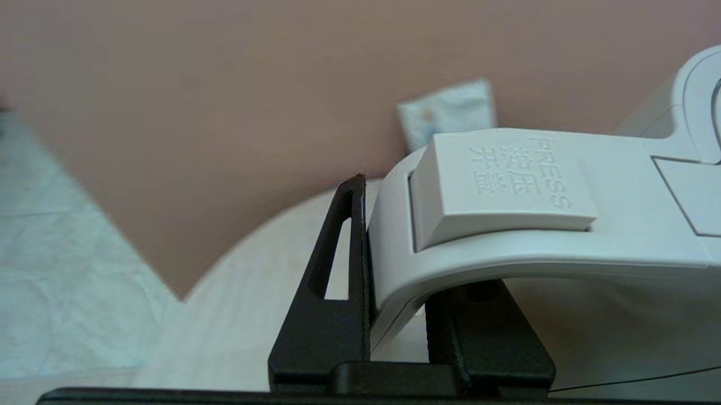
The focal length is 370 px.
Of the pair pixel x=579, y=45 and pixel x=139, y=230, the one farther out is pixel x=139, y=230.
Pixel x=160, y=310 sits 117.7 centimetres from the camera.
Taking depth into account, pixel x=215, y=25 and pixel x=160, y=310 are 109.8 centimetres apart.
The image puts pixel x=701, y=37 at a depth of 38.8 centimetres.
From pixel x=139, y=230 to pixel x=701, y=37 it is 77.1 centimetres.
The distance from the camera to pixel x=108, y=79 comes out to 39.1 centimetres.
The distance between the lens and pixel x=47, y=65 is 37.5 centimetres.
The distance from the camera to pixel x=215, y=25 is 35.1 centimetres.
